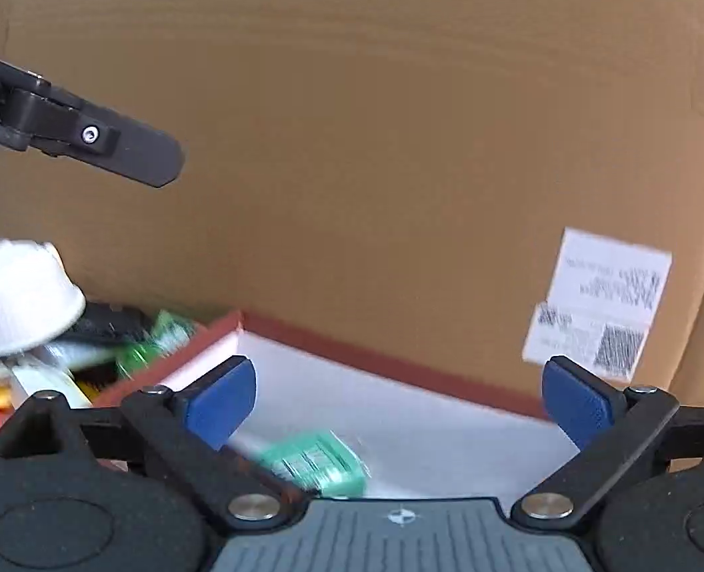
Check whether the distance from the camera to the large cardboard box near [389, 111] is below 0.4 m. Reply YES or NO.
YES
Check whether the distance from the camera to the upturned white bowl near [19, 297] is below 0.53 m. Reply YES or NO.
YES
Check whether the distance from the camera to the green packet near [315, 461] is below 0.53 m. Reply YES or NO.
YES
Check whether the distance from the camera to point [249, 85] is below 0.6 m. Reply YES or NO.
YES
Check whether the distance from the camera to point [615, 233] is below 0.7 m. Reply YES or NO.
YES
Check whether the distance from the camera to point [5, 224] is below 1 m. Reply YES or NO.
YES
